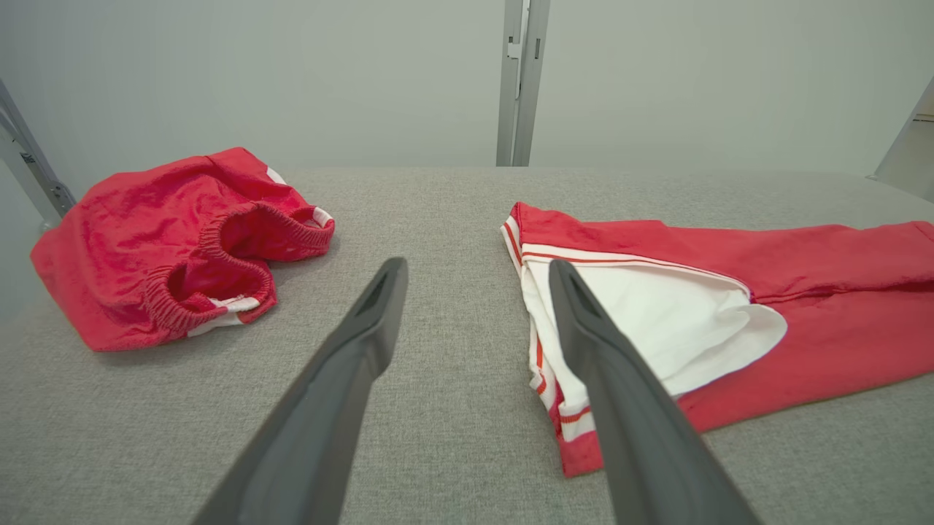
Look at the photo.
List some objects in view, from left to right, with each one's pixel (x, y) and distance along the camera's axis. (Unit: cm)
- red and white garment: [179, 249]; 24.7 cm
- red and white garment: [735, 325]; 19.8 cm

